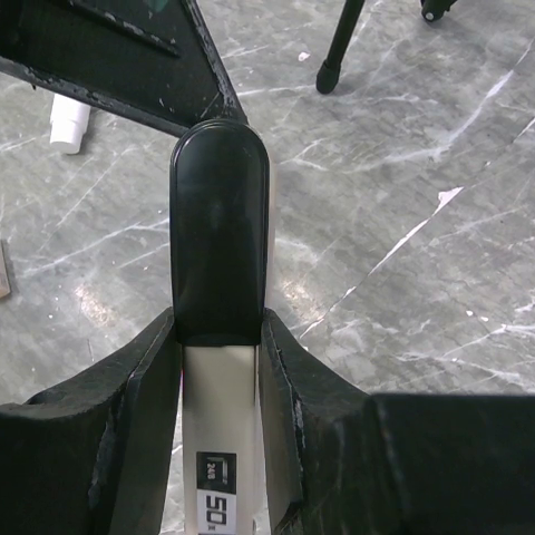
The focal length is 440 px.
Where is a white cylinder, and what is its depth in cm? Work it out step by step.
Position in the image: (69, 114)
Endpoints: (50, 122), (85, 128)
Apparent size = √((85 − 50)² + (128 − 122)²) = 36 px
Real size ≈ 2.9 cm
Depth = focal length × real size / apparent size = 440 × 2.9 / 36 = 35.4 cm
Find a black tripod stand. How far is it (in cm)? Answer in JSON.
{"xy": [330, 77], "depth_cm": 36.0}
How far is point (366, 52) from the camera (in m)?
0.38
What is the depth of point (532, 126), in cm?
34.1
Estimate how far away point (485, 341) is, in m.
0.31
